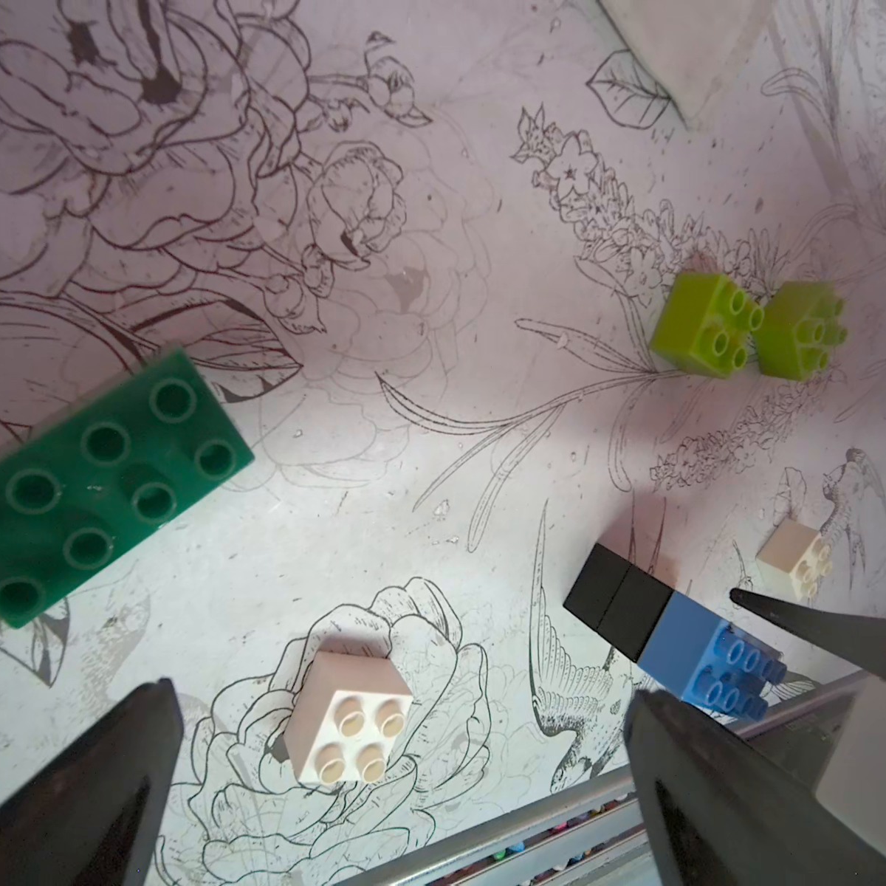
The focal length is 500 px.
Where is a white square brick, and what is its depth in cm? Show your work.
Location: (349, 718)
Opposite edges: (294, 703), (395, 739)
Apparent size = sqrt((395 - 294)^2 + (739 - 703)^2) = 107 px
Physical size ≈ 3.6 cm
Distance = focal length * physical size / apparent size = 500 * 3.6 / 107 = 16.8 cm
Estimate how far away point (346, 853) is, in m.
0.20
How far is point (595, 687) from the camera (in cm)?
25.5
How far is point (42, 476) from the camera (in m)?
0.10
